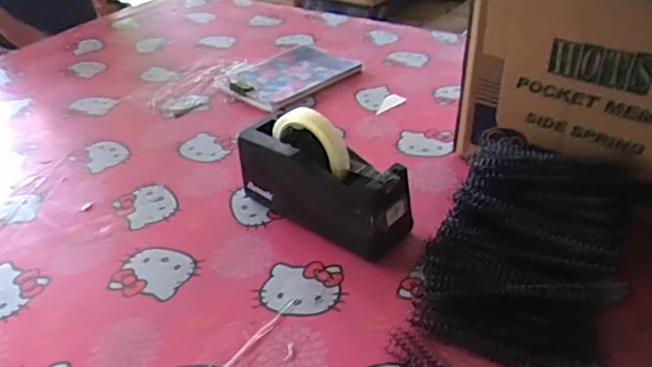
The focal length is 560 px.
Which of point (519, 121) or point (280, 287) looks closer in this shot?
point (280, 287)

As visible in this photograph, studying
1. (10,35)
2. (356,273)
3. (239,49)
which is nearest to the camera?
(356,273)

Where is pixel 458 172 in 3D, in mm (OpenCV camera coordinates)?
(170, -14, 711)

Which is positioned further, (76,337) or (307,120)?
(307,120)

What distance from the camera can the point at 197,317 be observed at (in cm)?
53.7

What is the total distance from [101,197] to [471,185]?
0.453m

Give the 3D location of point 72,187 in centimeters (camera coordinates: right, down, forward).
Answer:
(-32.9, 0.5, 72.0)

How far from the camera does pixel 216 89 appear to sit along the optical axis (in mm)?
936

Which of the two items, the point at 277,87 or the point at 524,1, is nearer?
the point at 524,1

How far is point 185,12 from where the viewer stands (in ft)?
4.170

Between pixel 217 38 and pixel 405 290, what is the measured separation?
774 millimetres

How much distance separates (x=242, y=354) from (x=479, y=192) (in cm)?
28.4

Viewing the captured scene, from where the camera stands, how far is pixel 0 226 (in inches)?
26.05

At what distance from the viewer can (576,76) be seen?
1.957 ft

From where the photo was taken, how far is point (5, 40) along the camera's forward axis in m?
1.641

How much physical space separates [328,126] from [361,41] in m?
0.549

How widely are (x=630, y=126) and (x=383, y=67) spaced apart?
48.5cm

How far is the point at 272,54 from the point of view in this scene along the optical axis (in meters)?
1.082

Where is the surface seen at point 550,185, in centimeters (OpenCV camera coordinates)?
(23.0, 0.2, 56.8)

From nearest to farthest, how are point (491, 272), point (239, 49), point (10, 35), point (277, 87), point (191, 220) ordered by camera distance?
point (491, 272) < point (191, 220) < point (277, 87) < point (239, 49) < point (10, 35)

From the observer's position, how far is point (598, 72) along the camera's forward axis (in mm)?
576

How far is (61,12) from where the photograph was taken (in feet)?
5.594

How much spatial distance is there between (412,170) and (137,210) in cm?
34.6
